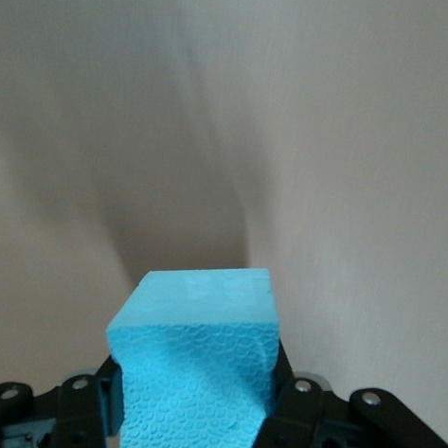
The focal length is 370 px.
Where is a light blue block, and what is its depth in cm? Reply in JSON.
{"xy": [194, 336], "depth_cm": 12.1}
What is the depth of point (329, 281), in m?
0.213
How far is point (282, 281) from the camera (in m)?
0.214
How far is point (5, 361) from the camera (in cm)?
23.2
